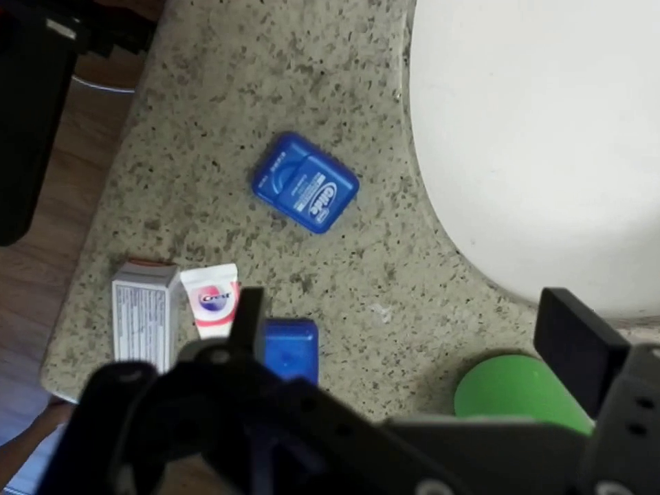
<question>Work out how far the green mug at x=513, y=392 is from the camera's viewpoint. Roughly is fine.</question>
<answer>31 cm</answer>
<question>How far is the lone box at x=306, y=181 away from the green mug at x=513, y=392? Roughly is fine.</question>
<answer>17 cm</answer>
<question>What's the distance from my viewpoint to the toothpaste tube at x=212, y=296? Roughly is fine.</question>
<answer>32 cm</answer>
